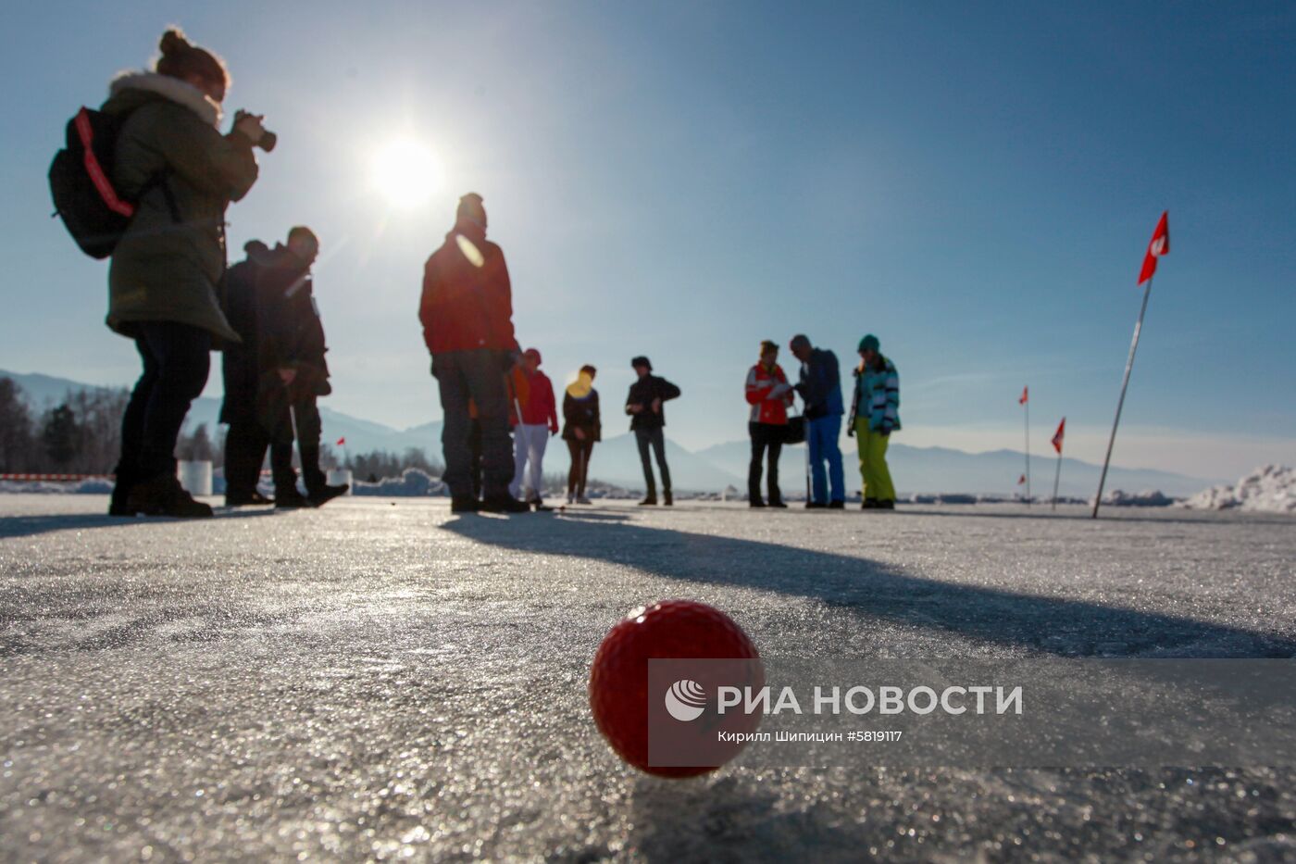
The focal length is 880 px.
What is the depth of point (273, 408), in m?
4.689
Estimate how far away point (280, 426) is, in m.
4.776
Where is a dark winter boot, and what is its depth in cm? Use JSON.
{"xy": [165, 500], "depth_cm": 338.0}
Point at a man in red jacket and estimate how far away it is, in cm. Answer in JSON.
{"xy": [470, 356], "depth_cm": 424.1}
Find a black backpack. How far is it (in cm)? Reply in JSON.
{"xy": [93, 184], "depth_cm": 312.3}
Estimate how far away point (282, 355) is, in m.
4.677
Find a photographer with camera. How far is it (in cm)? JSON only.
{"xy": [171, 256], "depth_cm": 326.3}
